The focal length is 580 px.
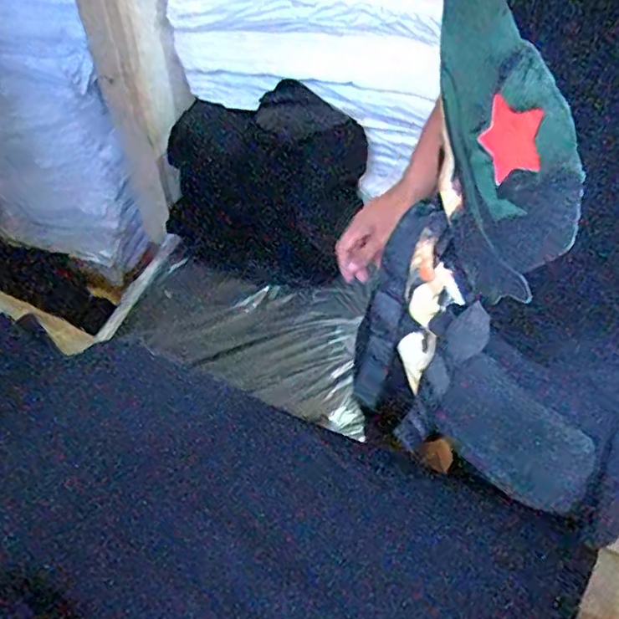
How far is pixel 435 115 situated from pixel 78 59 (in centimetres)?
117.2

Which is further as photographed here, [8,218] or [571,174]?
[8,218]

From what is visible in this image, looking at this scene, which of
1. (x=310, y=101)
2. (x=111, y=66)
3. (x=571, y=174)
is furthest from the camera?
(x=310, y=101)

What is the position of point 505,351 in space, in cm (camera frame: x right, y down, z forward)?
(14.1, 3.0, 41.3)

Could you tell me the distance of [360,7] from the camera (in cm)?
125.3

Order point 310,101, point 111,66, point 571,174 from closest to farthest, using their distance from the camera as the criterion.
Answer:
point 571,174
point 111,66
point 310,101

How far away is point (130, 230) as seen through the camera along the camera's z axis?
1.867m

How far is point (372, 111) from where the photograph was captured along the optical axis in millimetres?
1441

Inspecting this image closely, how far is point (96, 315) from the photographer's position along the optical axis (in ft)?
6.085

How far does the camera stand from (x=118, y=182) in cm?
175.6

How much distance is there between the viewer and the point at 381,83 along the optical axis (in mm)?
1422

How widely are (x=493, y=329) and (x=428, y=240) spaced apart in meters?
0.129

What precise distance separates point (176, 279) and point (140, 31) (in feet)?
1.975

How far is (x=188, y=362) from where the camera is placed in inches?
54.44

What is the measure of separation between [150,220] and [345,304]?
80.7 centimetres

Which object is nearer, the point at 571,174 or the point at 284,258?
the point at 571,174

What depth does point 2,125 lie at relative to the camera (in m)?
1.438

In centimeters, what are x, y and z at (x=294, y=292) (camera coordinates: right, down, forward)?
(-4.0, -4.5, 150.0)

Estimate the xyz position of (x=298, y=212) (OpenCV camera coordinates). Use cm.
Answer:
(-2.9, -25.2, 150.2)

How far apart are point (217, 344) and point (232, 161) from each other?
1.593 feet

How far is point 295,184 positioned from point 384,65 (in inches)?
14.11

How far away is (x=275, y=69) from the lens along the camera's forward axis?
1437 mm

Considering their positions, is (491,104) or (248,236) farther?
(248,236)
